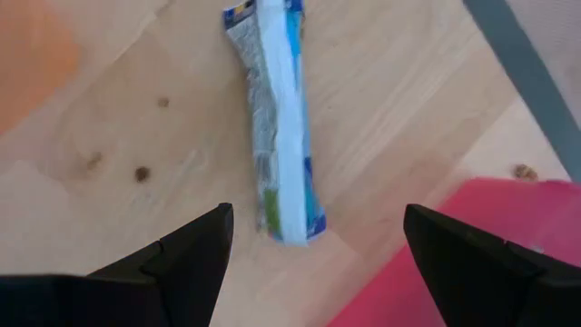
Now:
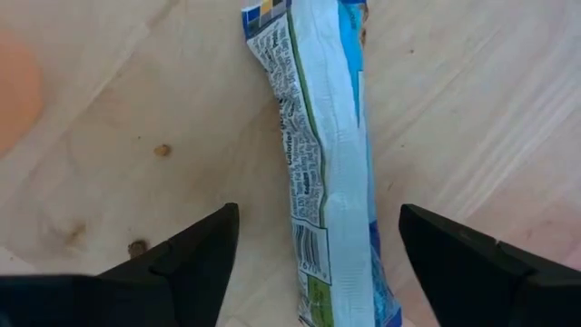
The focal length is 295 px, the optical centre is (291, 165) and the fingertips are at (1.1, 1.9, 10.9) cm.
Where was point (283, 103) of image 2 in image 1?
[251, 70]
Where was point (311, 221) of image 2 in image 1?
[267, 149]
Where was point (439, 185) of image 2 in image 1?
[354, 136]
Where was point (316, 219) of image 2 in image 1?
[270, 147]
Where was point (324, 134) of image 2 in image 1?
[275, 92]
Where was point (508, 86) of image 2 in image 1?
[398, 71]
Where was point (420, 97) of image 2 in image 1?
[341, 75]
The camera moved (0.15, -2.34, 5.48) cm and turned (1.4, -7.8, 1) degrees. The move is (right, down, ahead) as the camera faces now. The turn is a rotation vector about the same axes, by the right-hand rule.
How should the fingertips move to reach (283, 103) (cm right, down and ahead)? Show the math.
Same point in image 1: (251, 70)
Lens distortion: small
With the camera's turn undone = (251, 70) rotated by (-1.4, 7.8, -1) degrees = (290, 79)
Parallax in y = 79 − 103 = -24 px
Pixels from centre = 79 − 165 = -86 px
Depth = (focal length × move down − pixels from centre × move ahead) / parallax = (295 × (-2.34) − (-86) × 5.48) / (-24) = (-690.3 − (-471.28)) / (-24) = -219.02 / (-24) = 9.1 cm
Right of the camera = (x − centre x) × depth / focal length = (283 − 291) × 9.1 / 295 = -0.2 cm
Down from the camera = (y − centre y) × depth / focal length = (103 − 165) × 9.1 / 295 = -1.9 cm
Offset = (right, down, depth) − fingertips = (-0.2, -1.9, 9.1) − (1.1, 1.9, 10.9) = (-1.3, -3.8, -1.8) cm
Would the fingertips close on that exact spot? no
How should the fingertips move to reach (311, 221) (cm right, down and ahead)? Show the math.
Same point in image 1: (267, 149)
Lens distortion: small
With the camera's turn undone = (267, 149) rotated by (-1.4, 7.8, -1) degrees = (307, 156)
Parallax in y = 156 − 221 = -65 px
Pixels from centre = 156 − 165 = -9 px
Depth = (focal length × move down − pixels from centre × move ahead) / parallax = (295 × (-2.34) − (-9) × 5.48) / (-65) = (-690.3 − (-49.32)) / (-65) = -640.98 / (-65) = 9.9 cm
Right of the camera = (x − centre x) × depth / focal length = (311 − 291) × 9.9 / 295 = 0.7 cm
Down from the camera = (y − centre y) × depth / focal length = (221 − 165) × 9.9 / 295 = 1.9 cm
Offset = (right, down, depth) − fingertips = (0.7, 1.9, 9.9) − (1.1, 1.9, 10.9) = (-0.4, 0.0, -1.0) cm
Would the fingertips close on that exact spot? yes
